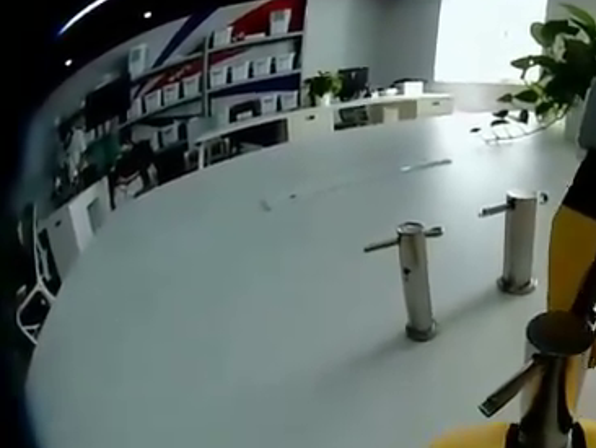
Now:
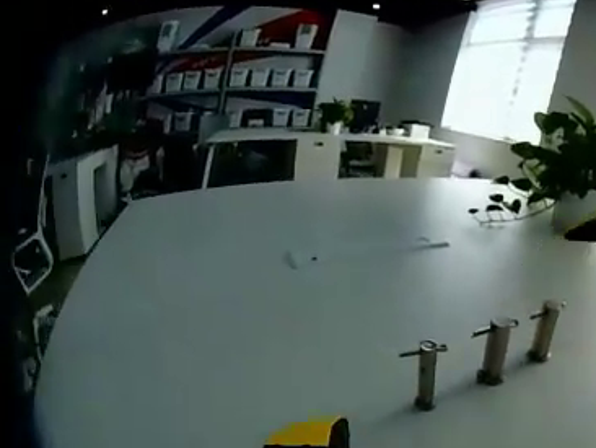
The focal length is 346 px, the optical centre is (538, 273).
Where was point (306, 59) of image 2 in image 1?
[285, 43]
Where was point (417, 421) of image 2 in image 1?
[413, 353]
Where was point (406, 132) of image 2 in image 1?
[399, 91]
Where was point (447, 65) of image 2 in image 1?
[430, 21]
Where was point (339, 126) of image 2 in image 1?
[329, 97]
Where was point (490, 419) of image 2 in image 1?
[524, 339]
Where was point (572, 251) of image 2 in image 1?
hidden
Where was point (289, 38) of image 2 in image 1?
[263, 27]
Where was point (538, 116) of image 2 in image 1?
[534, 27]
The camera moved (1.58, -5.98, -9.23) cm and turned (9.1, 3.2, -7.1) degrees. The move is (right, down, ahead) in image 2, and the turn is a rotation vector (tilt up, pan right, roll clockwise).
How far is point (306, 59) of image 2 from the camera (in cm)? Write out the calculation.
In image 1: (285, 43)
Lens distortion: too large to triangulate
Estimated depth ~ 360.3 cm
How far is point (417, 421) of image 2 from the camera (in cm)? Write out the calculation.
In image 1: (413, 353)
Lens distortion: too large to triangulate
Estimated depth ~ 24.8 cm
